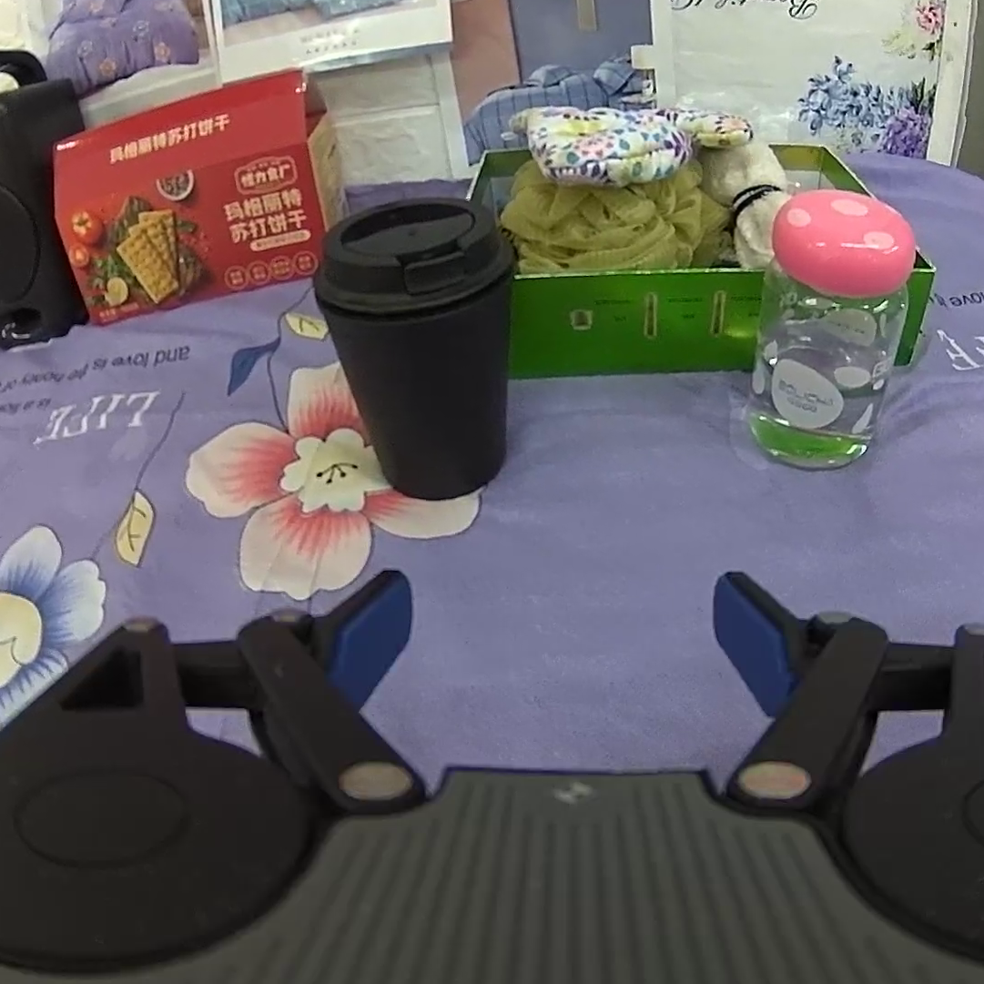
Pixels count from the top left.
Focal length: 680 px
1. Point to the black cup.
[417, 351]
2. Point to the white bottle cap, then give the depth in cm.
No white bottle cap visible
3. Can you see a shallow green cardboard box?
Yep
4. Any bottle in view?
Yep
